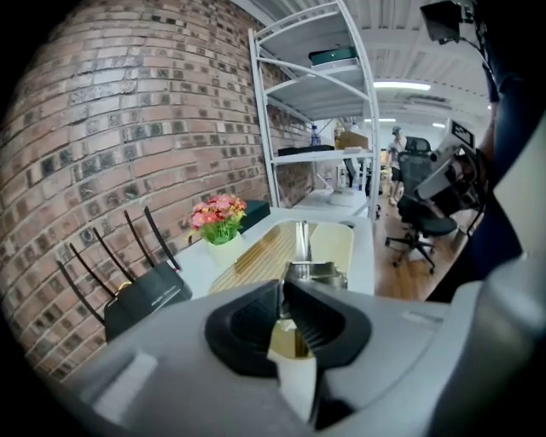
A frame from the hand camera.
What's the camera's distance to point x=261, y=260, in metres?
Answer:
0.183 metres
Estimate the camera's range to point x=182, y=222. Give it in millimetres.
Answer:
425 millimetres
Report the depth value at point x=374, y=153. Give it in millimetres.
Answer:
433 millimetres
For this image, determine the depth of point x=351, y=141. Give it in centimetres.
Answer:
60.8 centimetres
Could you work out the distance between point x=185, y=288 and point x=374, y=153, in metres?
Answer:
0.776 metres
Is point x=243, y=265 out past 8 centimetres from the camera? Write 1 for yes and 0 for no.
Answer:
1
